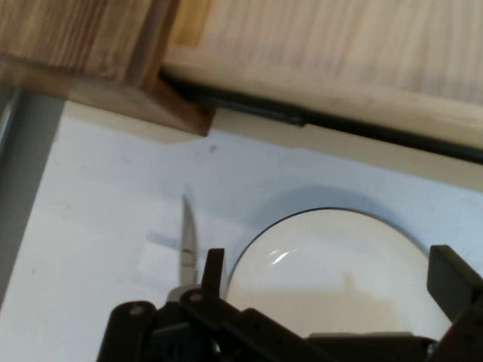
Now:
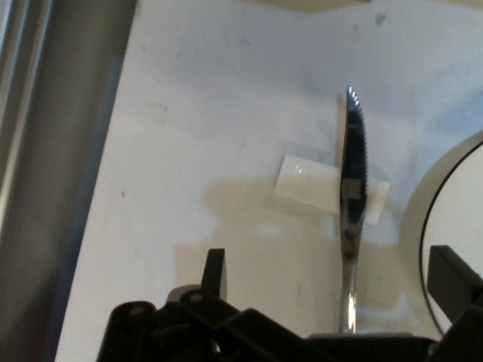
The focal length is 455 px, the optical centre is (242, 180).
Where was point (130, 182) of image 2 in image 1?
[37, 263]
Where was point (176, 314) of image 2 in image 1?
on the gripper
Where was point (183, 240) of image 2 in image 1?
[71, 309]
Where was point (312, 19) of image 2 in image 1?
[171, 147]
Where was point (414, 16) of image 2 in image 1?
[234, 147]
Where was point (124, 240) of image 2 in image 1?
[28, 308]
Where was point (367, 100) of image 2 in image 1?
[205, 203]
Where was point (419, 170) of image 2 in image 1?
[235, 253]
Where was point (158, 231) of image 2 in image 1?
[54, 302]
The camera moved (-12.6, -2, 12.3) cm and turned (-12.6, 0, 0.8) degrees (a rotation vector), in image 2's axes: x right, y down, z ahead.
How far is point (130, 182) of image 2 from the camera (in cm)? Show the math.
Same point in image 1: (37, 263)
Lens distortion: small
With the camera's turn undone = (37, 263) rotated by (12.6, 0, -0.8) degrees = (41, 165)
Shift in x = 41 - 130 = -89 px
Pixels from centre = 41 - 242 = -201 px
Depth = (focal length * move right - pixels from centre * move ahead) / shift = (455 * (-12.6) - (-201) * 12.3) / (-89) = (-5733 - (-2472.3)) / (-89) = -3260.7 / (-89) = 36.6 cm
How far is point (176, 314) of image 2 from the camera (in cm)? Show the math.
Same point in image 1: it moves with the camera, so can't triangulate
Depth ≈ 12.7 cm
